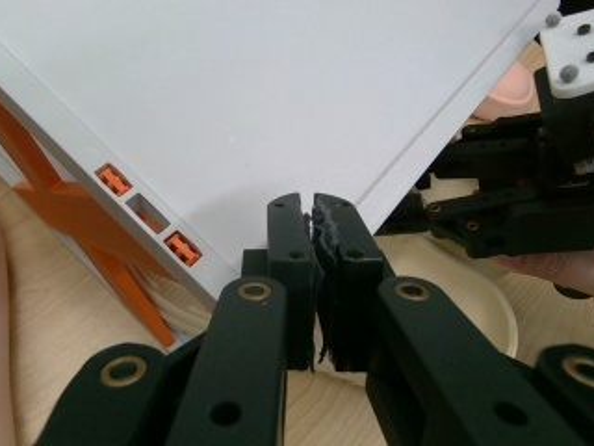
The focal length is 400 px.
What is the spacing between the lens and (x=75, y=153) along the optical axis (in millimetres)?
97

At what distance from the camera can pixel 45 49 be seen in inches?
4.39

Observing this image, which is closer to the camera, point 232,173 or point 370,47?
point 232,173

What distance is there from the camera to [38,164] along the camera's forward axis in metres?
0.154

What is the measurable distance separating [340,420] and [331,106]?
210mm

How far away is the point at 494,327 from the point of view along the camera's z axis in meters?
0.325

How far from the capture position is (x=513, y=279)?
35.6 cm

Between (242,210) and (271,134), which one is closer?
(242,210)

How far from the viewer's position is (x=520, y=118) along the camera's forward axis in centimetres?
22.7

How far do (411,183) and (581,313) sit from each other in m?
0.320

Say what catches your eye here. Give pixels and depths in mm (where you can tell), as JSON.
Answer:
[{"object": "flat white square lid", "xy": [245, 103], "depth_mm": 128}, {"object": "orange-framed stand", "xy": [73, 209]}]

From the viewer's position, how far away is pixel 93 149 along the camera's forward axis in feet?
0.325

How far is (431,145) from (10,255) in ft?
0.830

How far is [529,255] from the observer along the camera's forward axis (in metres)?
0.221

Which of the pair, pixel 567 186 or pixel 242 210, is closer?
pixel 242 210

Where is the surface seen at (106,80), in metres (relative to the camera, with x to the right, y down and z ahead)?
(-0.056, -0.042, 0.114)

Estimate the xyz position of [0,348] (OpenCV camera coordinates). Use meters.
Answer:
(-0.161, 0.068, 0.206)

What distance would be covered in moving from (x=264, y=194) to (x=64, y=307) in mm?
199
